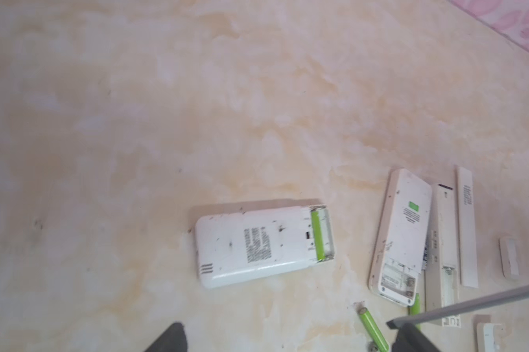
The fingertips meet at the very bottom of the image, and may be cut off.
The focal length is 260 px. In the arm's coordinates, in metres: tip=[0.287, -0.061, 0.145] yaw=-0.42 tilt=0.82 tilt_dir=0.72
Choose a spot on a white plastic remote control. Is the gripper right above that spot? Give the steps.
White plastic remote control: at (261, 246)
Spot straight below the gripper: (216, 298)
Error right in the picture ≈ 0.031 m
Error up in the picture ≈ 0.039 m
Picture right, in the arm's axes = (cos(yaw), sin(yaw)) = (cos(-0.42), sin(-0.42)) = (0.913, -0.408)
Picture up, in the arm's axes = (-sin(yaw), cos(yaw)) = (0.408, 0.913)
Move = error right × picture right + error up × picture up = 0.031 × (0.913, -0.408) + 0.039 × (0.408, 0.913) = (0.044, 0.023) m
New position = tip + move = (0.287, -0.061) + (0.044, 0.023) = (0.331, -0.038) m
Distance to move = √(0.044² + 0.023²) = 0.050 m
Lined up (within 0.02 m)? 0.050 ≥ 0.02, so no
